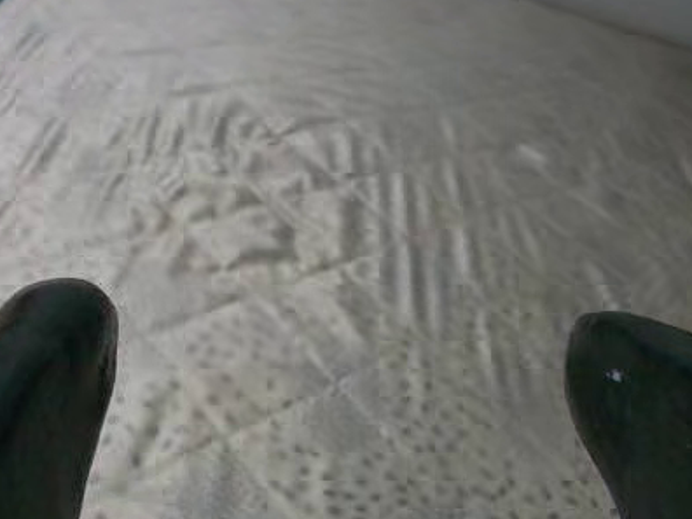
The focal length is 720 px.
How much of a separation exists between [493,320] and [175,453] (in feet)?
1.043

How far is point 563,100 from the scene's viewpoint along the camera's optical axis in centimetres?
110.1

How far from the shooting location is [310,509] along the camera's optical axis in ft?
1.433

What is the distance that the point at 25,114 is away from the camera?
65.5cm

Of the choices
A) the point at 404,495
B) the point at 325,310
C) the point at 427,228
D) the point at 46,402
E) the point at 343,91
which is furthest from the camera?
the point at 343,91

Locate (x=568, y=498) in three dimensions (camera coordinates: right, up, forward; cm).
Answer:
(15.7, -17.1, 50.8)

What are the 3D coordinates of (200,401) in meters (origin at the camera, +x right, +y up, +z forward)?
(-0.099, -0.097, 0.473)

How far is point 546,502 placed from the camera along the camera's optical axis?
0.499 m

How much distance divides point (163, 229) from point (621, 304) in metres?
0.451

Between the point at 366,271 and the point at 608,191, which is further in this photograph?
the point at 608,191

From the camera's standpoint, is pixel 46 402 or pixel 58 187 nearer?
pixel 46 402

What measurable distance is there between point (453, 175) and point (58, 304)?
2.471ft

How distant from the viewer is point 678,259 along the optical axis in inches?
32.99

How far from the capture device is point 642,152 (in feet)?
3.411

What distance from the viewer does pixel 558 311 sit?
2.224 feet

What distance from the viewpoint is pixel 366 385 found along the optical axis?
530mm

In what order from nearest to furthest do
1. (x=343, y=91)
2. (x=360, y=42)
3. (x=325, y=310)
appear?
(x=325, y=310) → (x=343, y=91) → (x=360, y=42)

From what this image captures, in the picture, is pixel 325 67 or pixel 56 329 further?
pixel 325 67

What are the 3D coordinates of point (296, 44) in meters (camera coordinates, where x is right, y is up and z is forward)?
(-0.068, 0.285, 0.956)

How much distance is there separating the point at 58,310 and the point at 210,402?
403 millimetres

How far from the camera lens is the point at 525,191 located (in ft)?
2.762

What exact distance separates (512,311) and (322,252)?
0.596 ft

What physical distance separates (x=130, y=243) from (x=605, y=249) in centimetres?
51.5
